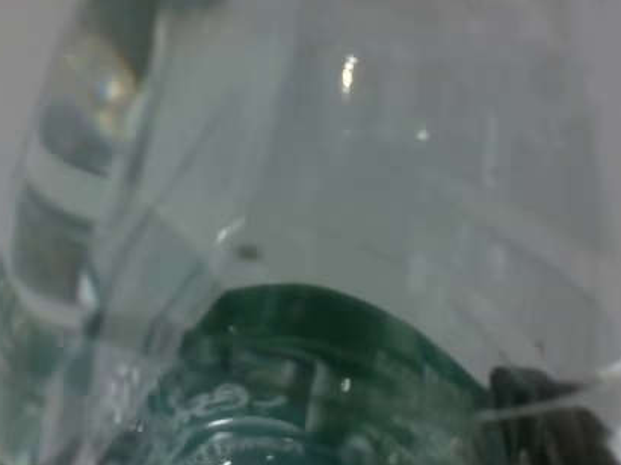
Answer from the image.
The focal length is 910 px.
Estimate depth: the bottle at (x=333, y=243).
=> 284 mm.
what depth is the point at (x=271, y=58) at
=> 266 mm.
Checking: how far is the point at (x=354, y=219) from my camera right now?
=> 281 mm.
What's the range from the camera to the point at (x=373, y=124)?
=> 269 mm.
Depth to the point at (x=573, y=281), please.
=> 270 mm.
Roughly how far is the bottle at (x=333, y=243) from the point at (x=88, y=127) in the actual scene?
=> 84 mm.
